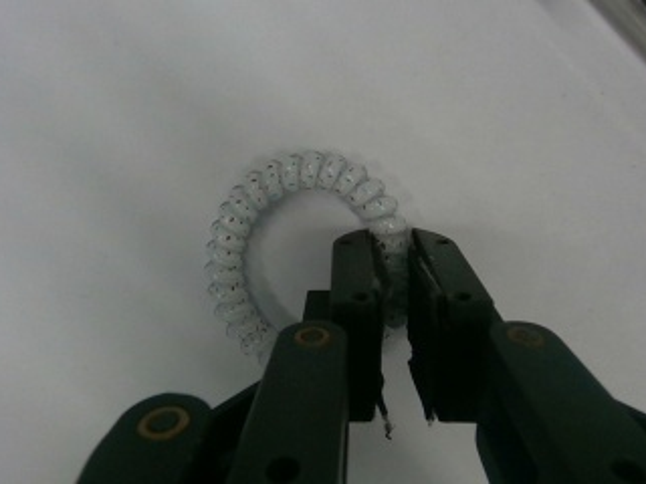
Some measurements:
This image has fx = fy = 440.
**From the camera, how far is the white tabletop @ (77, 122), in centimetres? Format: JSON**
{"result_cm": 11.1}

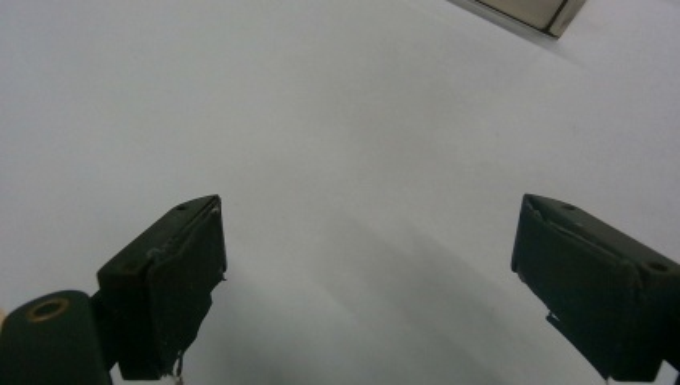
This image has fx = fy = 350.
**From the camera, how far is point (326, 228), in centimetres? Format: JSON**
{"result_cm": 13.9}

